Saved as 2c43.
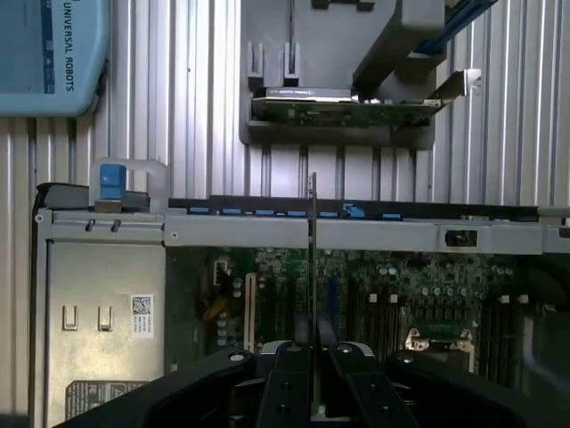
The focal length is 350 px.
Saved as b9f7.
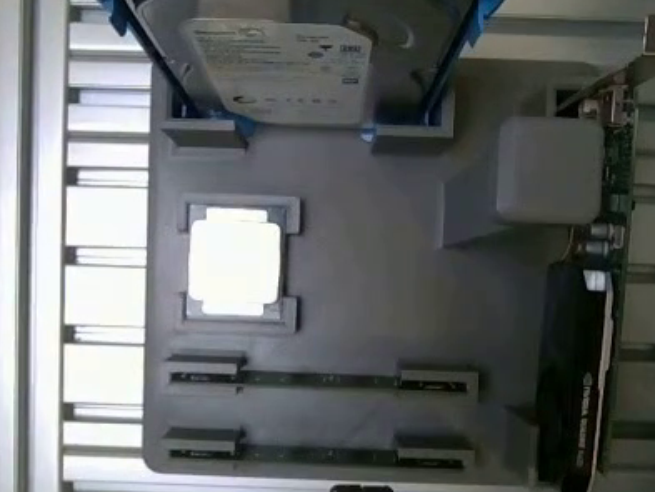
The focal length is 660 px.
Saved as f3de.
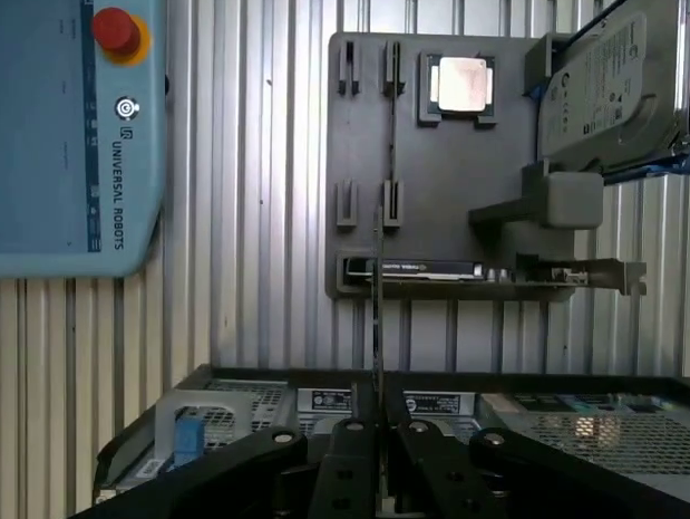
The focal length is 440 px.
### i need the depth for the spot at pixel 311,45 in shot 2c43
36.0 cm

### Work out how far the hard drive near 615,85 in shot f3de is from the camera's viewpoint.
26.2 cm

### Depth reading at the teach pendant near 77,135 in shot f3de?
32.3 cm

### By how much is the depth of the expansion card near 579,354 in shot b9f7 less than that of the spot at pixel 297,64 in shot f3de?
11.4 cm

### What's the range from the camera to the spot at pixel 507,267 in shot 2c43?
35.9 cm

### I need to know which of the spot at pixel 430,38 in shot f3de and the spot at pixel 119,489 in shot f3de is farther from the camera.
The spot at pixel 430,38 in shot f3de

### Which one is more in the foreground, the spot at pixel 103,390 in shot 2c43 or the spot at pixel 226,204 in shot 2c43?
The spot at pixel 103,390 in shot 2c43

